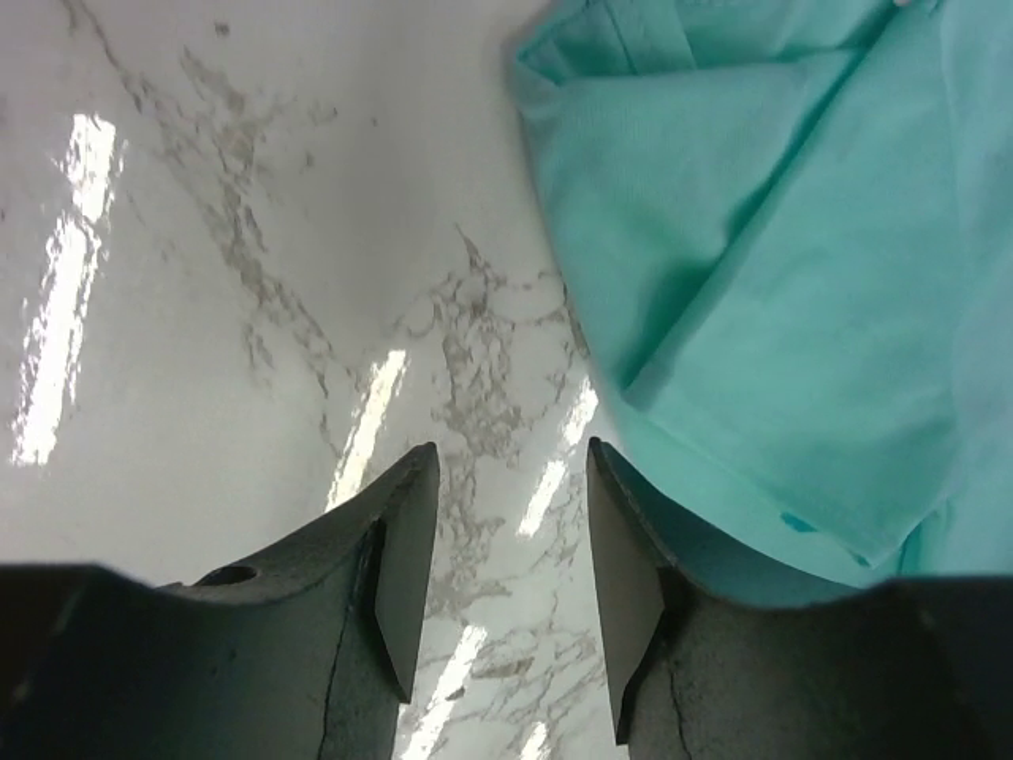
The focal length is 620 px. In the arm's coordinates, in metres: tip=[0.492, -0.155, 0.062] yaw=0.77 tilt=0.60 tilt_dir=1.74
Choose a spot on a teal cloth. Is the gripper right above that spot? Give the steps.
Teal cloth: at (776, 178)
Where the gripper would land: (455, 390)
Error right in the image ≈ 0.095 m
Error up in the image ≈ 0.061 m
Image right, in the arm's axes = (cos(yaw), sin(yaw)) = (cos(0.77), sin(0.77)) = (0.718, 0.696)
Image up, in the arm's axes = (-sin(yaw), cos(yaw)) = (-0.696, 0.718)
Move = error right * image right + error up * image up = 0.095 * (0.718, 0.696) + 0.061 * (-0.696, 0.718) = (0.026, 0.110) m
New position = tip + move = (0.492, -0.155) + (0.026, 0.110) = (0.518, -0.045) m
Distance to move = sqrt(0.026^2 + 0.110^2) = 0.113 m
Lined up (within 0.02 m)? 0.113 >= 0.02, so no
